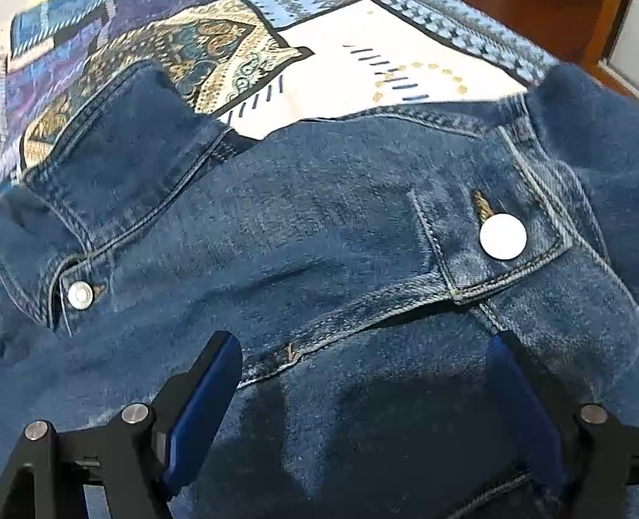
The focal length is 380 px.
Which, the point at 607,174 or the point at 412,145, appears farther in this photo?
the point at 412,145

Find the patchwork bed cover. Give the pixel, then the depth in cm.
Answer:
(215, 43), 26.6 cm

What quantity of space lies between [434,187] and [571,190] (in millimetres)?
58

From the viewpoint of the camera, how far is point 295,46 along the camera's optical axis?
264 mm

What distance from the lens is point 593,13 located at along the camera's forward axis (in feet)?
3.58

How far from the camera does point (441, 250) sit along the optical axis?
13.6 cm

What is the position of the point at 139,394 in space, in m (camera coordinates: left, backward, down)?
(0.086, -0.157, 0.063)

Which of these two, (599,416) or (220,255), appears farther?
(220,255)

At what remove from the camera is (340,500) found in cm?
11.1

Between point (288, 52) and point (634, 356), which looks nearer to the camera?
point (634, 356)

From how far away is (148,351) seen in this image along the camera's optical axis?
0.546 feet

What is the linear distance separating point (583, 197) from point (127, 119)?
0.762ft

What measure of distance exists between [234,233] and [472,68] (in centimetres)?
17.0

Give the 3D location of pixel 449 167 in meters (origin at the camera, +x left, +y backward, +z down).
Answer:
(-0.056, -0.154, -0.039)

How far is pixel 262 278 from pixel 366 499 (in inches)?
3.88

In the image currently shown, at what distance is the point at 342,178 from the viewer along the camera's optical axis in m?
0.17

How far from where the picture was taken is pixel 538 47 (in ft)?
0.76

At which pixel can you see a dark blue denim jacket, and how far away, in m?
[363,234], 0.156 m

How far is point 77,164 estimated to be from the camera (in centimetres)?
19.4
